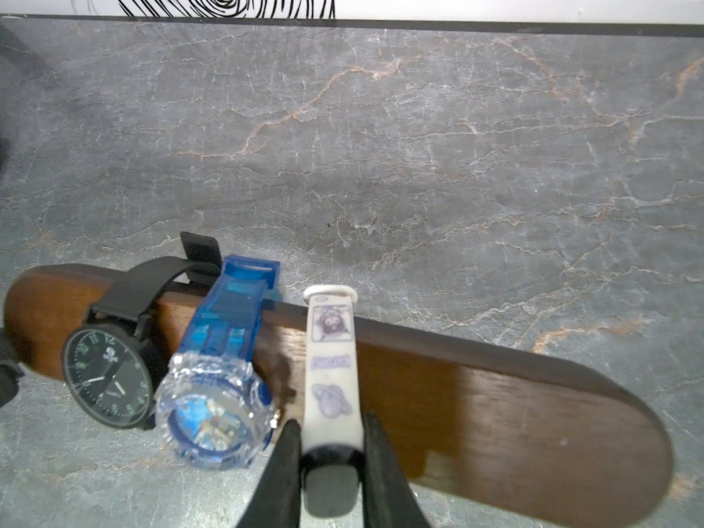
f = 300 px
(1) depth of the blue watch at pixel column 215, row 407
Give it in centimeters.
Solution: about 8.7 centimeters
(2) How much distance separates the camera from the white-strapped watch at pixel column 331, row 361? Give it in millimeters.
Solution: about 85 millimeters
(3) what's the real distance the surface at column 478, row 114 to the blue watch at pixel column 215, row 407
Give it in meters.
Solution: about 0.322 meters
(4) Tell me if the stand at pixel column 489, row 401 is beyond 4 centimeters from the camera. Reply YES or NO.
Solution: YES
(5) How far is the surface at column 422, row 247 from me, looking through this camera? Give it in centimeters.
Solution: about 27.0 centimeters
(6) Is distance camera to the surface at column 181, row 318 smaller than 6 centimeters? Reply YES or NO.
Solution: NO
